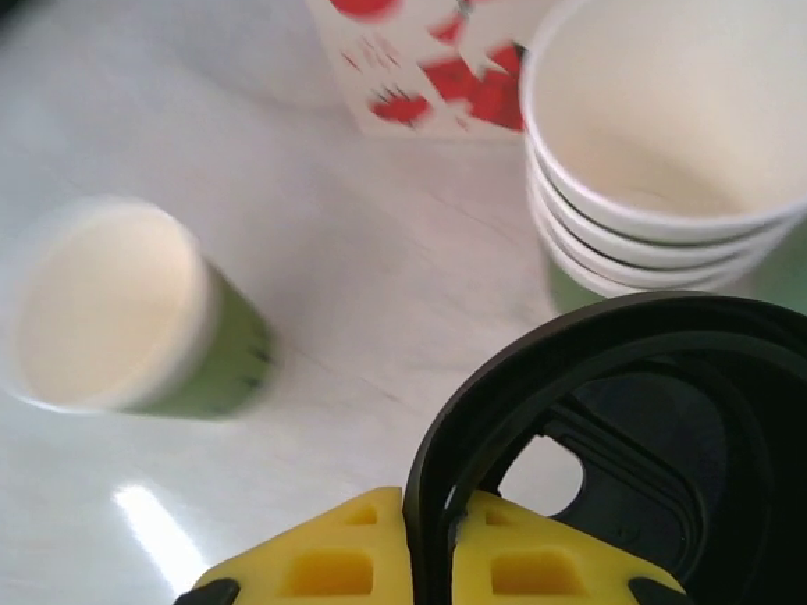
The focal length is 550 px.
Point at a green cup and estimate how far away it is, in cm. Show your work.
Pixel: (93, 306)
Opposite edges: (136, 412), (144, 202)
Size in the image = √((144 − 136)² + (412 − 202)²) = 210 px
True size ≈ 8.6 cm
Depth = focal length × true size ÷ size in the image = 550 × 8.6 ÷ 210 = 22.5 cm
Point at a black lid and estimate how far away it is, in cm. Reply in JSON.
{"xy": [715, 416], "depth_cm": 10.1}
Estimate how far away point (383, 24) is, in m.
0.26
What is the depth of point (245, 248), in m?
0.34
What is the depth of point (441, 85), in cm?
29.3
